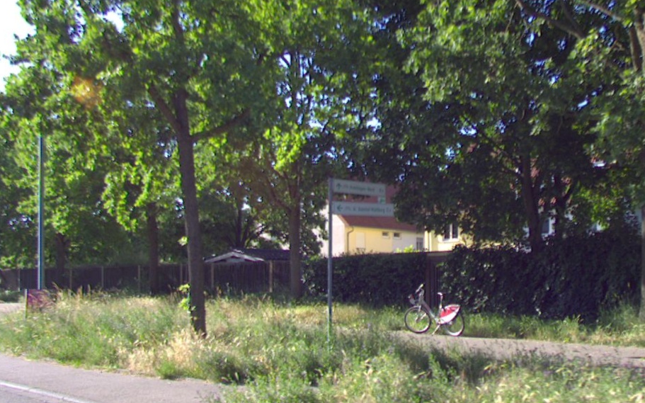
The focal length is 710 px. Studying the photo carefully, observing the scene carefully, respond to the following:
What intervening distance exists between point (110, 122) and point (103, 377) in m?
5.66

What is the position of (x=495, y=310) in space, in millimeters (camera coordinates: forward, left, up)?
(20643, -5169, -3146)

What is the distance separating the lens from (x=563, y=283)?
1877cm

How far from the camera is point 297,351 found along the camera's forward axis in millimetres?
11508

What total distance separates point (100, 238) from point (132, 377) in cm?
2830

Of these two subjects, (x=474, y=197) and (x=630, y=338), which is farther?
(x=474, y=197)

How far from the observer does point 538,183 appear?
21563mm

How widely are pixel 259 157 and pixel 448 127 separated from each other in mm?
9239

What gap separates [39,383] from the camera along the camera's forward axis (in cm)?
1082

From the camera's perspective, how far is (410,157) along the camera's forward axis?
2046cm

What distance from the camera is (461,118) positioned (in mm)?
17781

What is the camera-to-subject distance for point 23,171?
3220cm

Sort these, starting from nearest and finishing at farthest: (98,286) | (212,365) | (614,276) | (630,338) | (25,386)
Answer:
(212,365)
(25,386)
(630,338)
(614,276)
(98,286)

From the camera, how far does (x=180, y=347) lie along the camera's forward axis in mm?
12118

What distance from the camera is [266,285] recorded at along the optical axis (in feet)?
95.6

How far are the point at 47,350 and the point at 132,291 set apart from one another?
2320 cm

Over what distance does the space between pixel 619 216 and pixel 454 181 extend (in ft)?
24.4

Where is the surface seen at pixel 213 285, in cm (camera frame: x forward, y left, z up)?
(3164, 484, -368)

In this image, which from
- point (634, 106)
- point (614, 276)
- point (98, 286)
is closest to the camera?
point (634, 106)

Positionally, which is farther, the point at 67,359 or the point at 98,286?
the point at 98,286

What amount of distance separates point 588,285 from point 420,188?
17.1 ft

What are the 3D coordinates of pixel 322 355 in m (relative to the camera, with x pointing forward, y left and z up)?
(9.77, 0.00, -2.10)

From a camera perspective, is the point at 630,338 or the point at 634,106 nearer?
the point at 634,106
